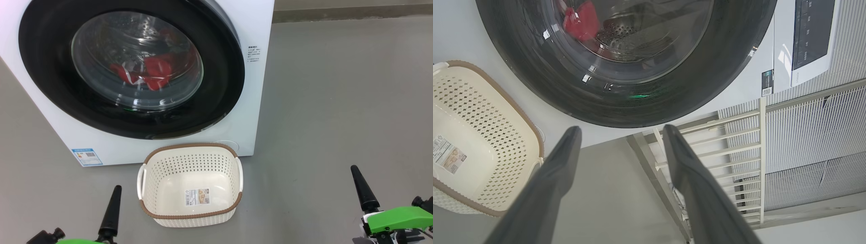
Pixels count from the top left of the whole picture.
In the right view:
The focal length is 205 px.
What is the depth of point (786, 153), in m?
1.93
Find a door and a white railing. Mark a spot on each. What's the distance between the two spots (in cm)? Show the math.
Door: pixel (731, 57), depth ≈ 37.3 cm
White railing: pixel (762, 159), depth ≈ 193.1 cm
Difference across the image ≈ 126.6 cm
Depth difference = 193.1 - 37.3 = 155.8 cm
Straight-line distance = √(difference across the image² + depth difference²) = √(126.6² + 155.8²) = 200.8 cm
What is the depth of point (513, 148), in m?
0.56
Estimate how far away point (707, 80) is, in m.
0.41
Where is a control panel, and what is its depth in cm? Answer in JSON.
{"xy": [812, 22], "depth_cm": 37.6}
